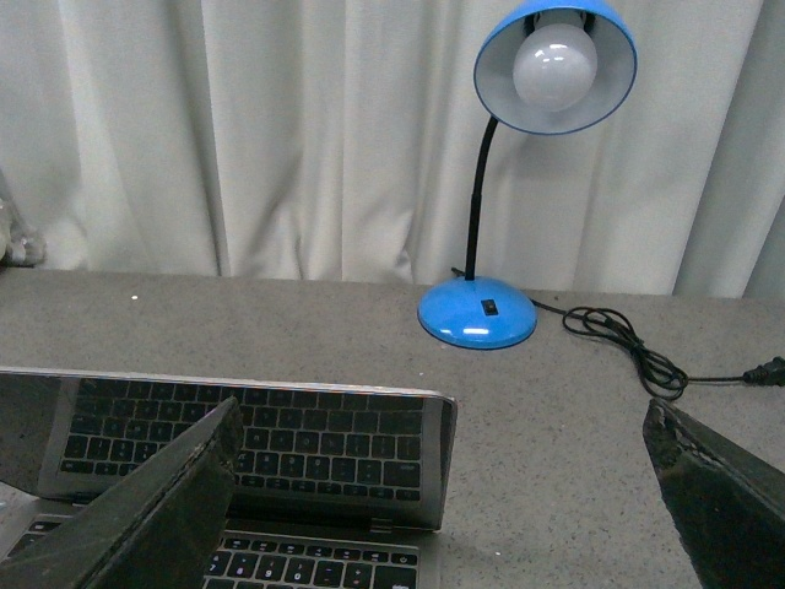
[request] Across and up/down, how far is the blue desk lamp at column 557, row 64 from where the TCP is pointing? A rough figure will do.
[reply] 107 mm right / 43 mm up
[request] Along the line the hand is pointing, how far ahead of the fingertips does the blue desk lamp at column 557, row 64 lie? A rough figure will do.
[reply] 305 mm
